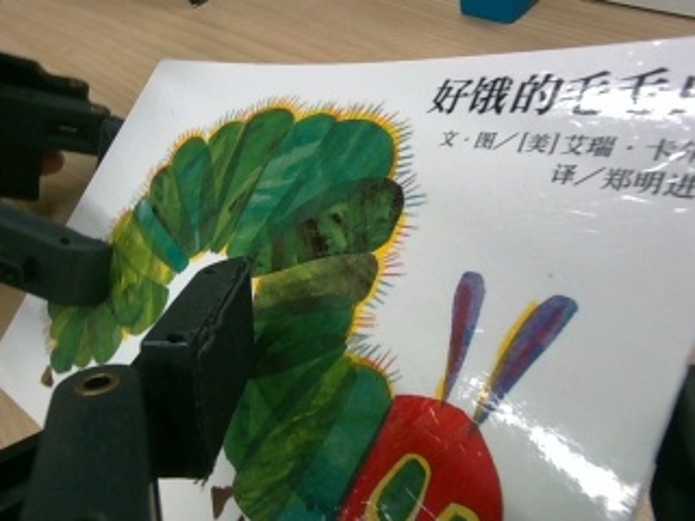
How far from the camera would you say the point at <350, 111> is? A rough figure will do. Answer: ~11 centimeters.
What's the length of the vector from the point at <335, 237> to the point at <48, 367>? A rough figure will do. Answer: ~12 centimeters.
Depth comparison between the point at <457, 500> and the point at <48, 367>: which is farther? Answer: The point at <48, 367>.
What is the distance between the camera and the point at <40, 376>? A rough figure will do. Answer: ~15 centimeters.
How far off is the point at <370, 476> from the point at <502, 450>? A rough figure will do. Answer: ~2 centimeters.
